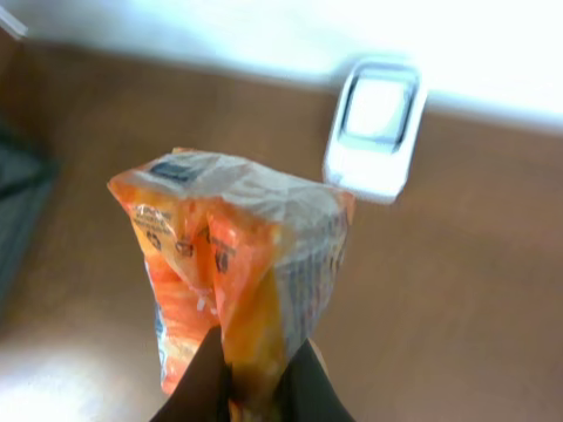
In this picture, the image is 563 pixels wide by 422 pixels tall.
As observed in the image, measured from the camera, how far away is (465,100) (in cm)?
47.5

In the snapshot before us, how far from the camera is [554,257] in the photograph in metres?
0.40

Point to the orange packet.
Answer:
(230, 258)

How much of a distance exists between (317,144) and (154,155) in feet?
0.84

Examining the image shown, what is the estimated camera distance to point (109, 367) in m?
0.49

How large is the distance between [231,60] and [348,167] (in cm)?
28.0

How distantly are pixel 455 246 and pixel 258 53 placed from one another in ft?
1.23

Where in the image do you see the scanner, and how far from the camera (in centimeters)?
[377,123], 42.1 centimeters

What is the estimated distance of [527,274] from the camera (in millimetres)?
402

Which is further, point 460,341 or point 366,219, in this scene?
point 366,219

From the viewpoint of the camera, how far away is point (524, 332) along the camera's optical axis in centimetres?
38.7

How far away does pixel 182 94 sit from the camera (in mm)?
601

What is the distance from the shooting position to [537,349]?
0.38m

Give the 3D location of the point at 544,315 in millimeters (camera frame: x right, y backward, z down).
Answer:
(254, -388, 102)

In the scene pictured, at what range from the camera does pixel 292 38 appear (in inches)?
19.81

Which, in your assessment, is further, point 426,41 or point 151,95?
point 151,95

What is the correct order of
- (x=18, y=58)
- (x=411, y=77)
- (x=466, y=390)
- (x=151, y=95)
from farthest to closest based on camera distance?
(x=18, y=58) → (x=151, y=95) → (x=411, y=77) → (x=466, y=390)

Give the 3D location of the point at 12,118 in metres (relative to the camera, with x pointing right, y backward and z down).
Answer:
(-0.532, -0.706, -0.183)

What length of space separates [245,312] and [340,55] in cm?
49.3
